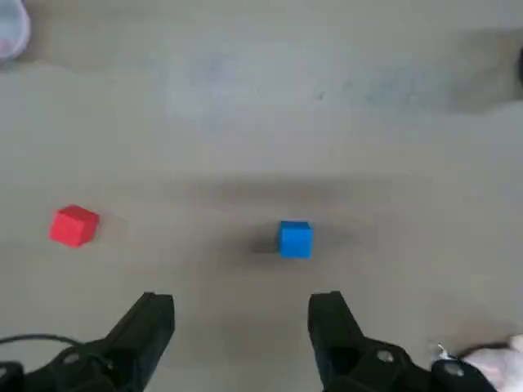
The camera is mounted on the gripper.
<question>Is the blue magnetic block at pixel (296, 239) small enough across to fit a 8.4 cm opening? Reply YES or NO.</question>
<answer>YES</answer>
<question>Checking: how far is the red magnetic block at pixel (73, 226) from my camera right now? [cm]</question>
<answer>36.0 cm</answer>
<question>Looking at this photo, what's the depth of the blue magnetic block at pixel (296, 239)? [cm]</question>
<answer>37.0 cm</answer>
